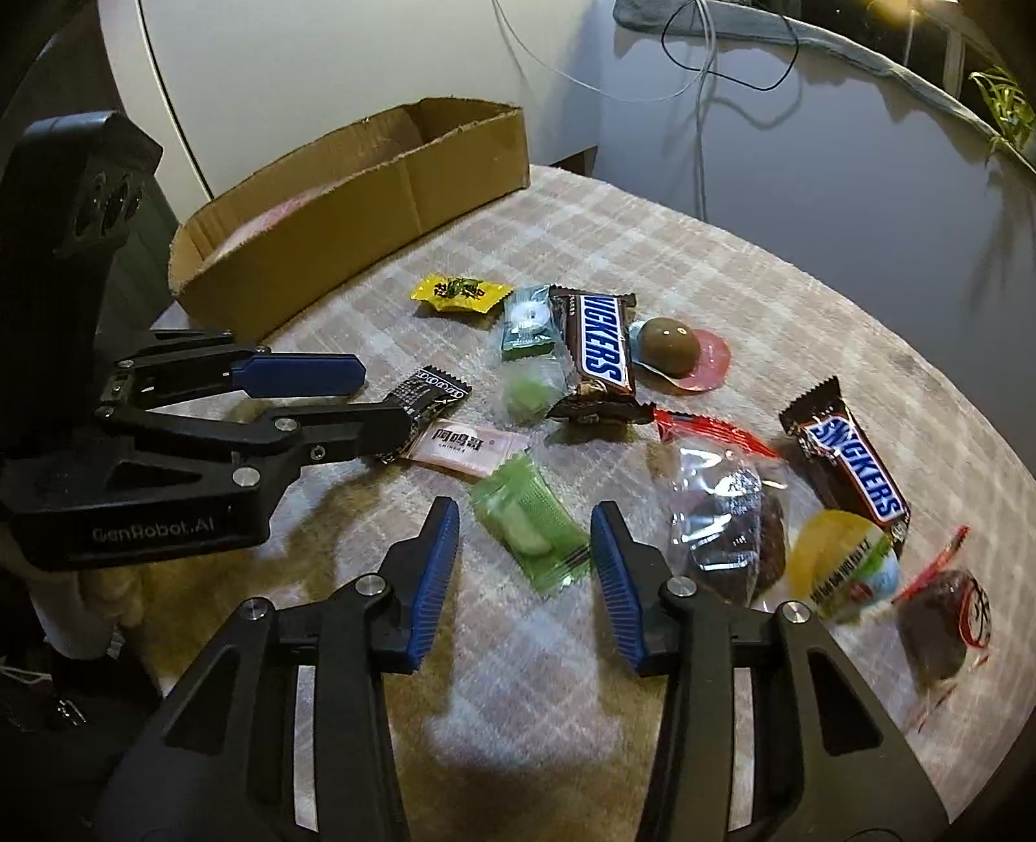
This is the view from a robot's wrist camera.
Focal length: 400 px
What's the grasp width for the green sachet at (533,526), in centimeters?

2.4 centimeters

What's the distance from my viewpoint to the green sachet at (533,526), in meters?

0.126 meters

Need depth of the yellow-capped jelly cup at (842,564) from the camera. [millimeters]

92 millimeters

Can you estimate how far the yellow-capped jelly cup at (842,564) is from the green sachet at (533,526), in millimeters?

109 millimeters

